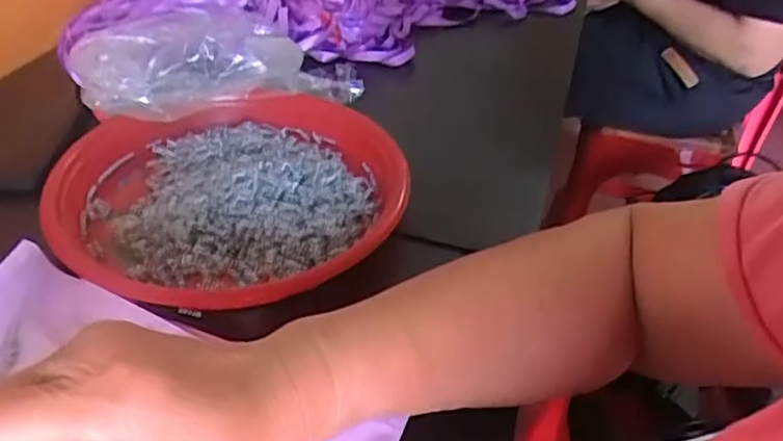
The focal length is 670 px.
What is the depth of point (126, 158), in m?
0.453
